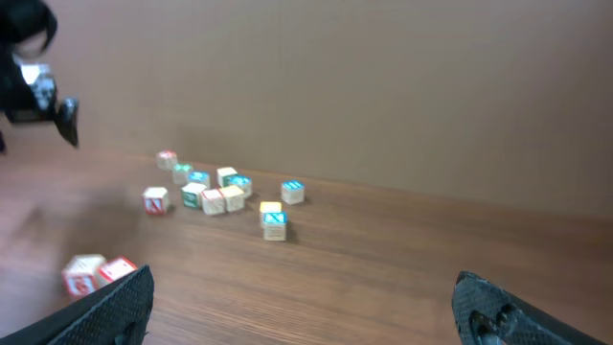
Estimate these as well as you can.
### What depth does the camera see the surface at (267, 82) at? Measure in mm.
610 mm

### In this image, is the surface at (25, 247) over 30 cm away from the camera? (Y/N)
Y

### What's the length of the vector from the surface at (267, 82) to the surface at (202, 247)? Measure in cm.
34.2 cm

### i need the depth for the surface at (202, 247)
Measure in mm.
423 mm

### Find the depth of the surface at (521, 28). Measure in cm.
48.5 cm

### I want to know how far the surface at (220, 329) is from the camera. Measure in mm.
305 mm

